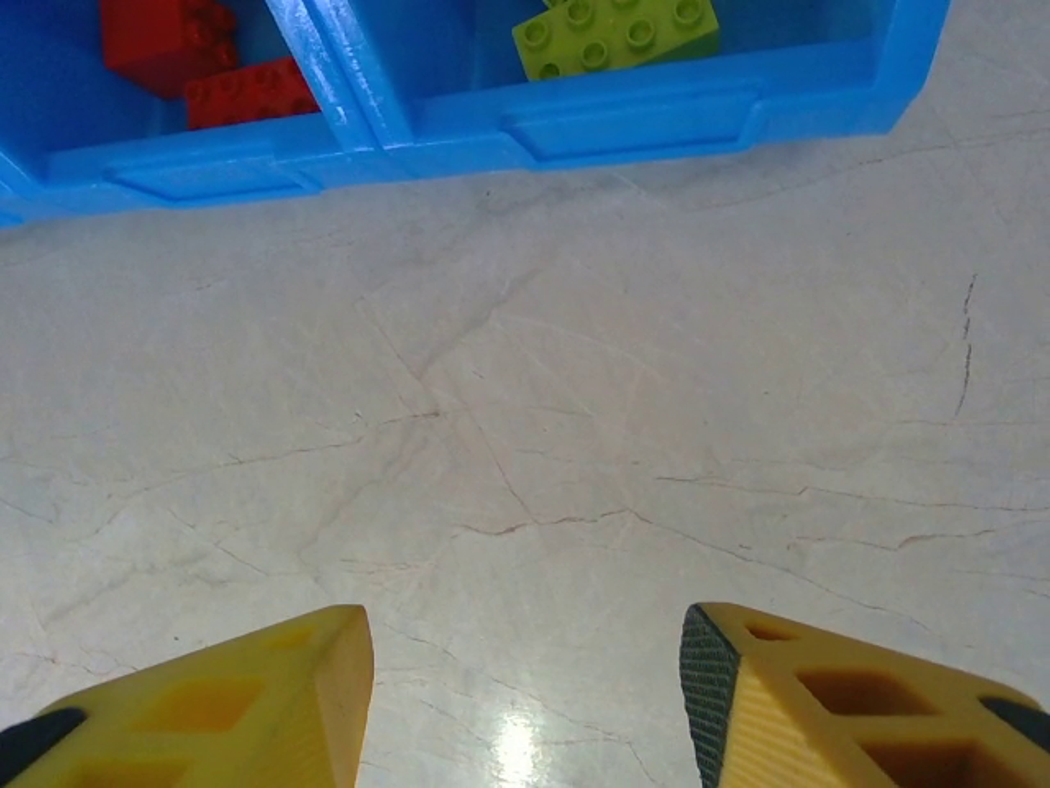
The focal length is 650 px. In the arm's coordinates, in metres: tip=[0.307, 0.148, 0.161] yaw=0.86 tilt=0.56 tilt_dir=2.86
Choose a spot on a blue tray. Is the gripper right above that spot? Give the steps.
Blue tray: at (424, 94)
Spot straight below the gripper: (627, 508)
Error right in the image ≈ -0.060 m
Error up in the image ≈ 0.140 m
Image right, in the arm's axes = (cos(yaw), sin(yaw)) = (cos(0.86), sin(0.86)) = (0.652, 0.758)
Image up, in the arm's axes = (-sin(yaw), cos(yaw)) = (-0.758, 0.652)
Move = error right × image right + error up × image up = -0.060 × (0.652, 0.758) + 0.140 × (-0.758, 0.652) = (-0.145, 0.046) m
Goal = tip + move = (0.307, 0.148) + (-0.145, 0.046) = (0.162, 0.194) m
Length of the move = √((-0.145)² + 0.046²) = 0.152 m
Lined up (within 0.02 m)? 0.152 ≥ 0.02, so no
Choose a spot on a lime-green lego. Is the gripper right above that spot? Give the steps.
Lime-green lego: at (581, 36)
Spot straight below the gripper: (627, 508)
Error right in the image ≈ -0.010 m
Error up in the image ≈ 0.164 m
Image right, in the arm's axes = (cos(yaw), sin(yaw)) = (cos(0.86), sin(0.86)) = (0.652, 0.758)
Image up, in the arm's axes = (-sin(yaw), cos(yaw)) = (-0.758, 0.652)
Move = error right × image right + error up × image up = -0.010 × (0.652, 0.758) + 0.164 × (-0.758, 0.652) = (-0.131, 0.099) m
Goal = tip + move = (0.307, 0.148) + (-0.131, 0.099) = (0.176, 0.247) m
Length of the move = √((-0.131)² + 0.099²) = 0.164 m
Lined up (within 0.02 m)? 0.164 ≥ 0.02, so no
